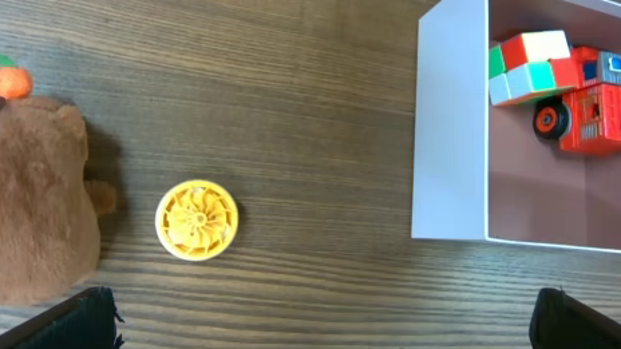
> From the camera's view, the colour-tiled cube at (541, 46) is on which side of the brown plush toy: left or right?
right
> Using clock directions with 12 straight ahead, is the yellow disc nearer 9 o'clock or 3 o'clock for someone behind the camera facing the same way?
9 o'clock
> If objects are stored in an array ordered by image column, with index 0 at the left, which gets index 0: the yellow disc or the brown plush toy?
the brown plush toy
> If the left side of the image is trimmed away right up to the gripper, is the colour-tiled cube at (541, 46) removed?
no
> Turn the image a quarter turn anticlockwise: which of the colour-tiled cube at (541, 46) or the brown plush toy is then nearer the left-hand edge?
the colour-tiled cube
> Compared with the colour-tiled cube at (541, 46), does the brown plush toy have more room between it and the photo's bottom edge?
no
